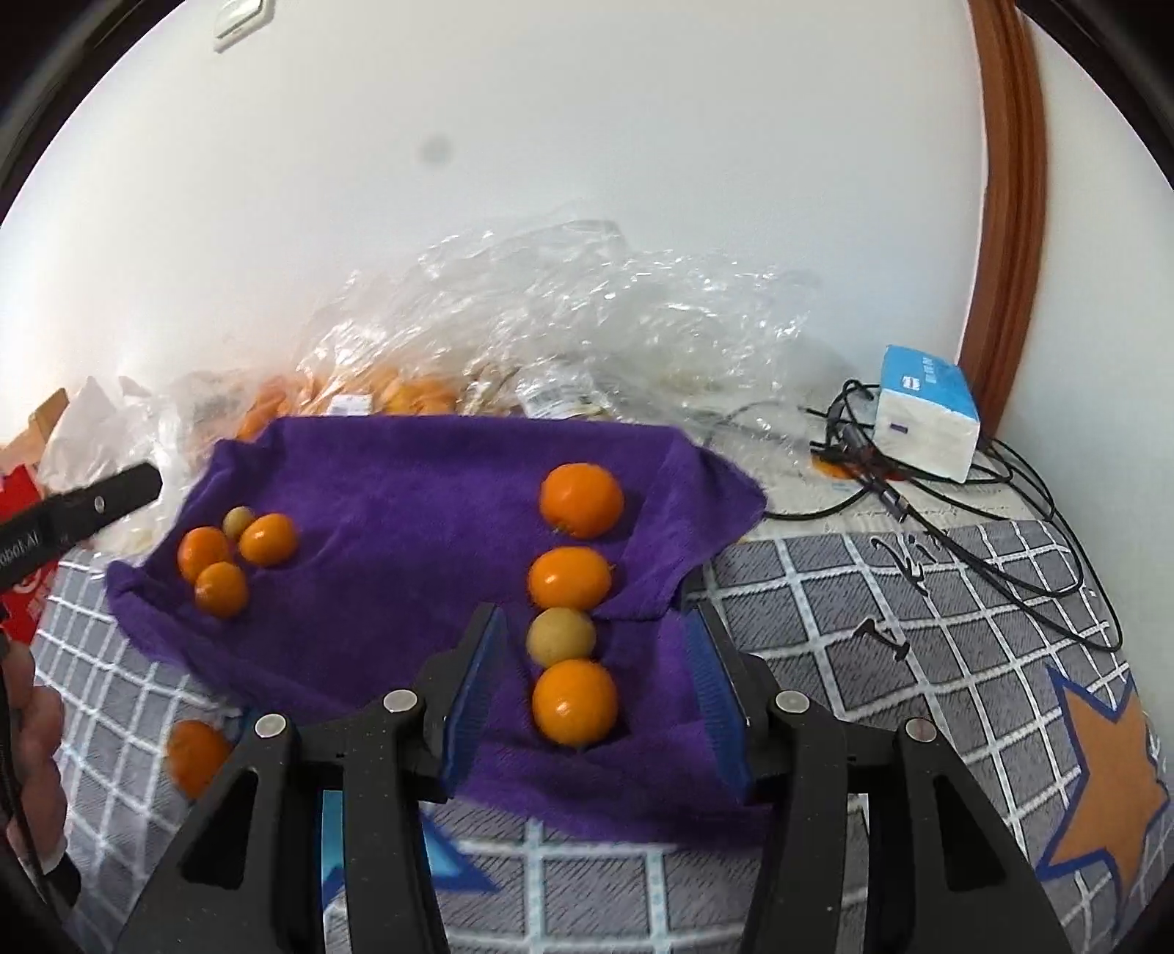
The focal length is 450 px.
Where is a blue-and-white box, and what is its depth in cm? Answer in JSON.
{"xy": [929, 423], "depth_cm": 26.7}
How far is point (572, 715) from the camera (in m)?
0.14
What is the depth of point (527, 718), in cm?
16.4
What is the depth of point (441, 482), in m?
0.29
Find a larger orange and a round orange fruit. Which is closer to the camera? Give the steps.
Larger orange: pixel (582, 500), depth ≈ 22.3 cm
Round orange fruit: pixel (574, 701), depth ≈ 14.8 cm
Comparison: 14.8 < 22.3
Closer: round orange fruit
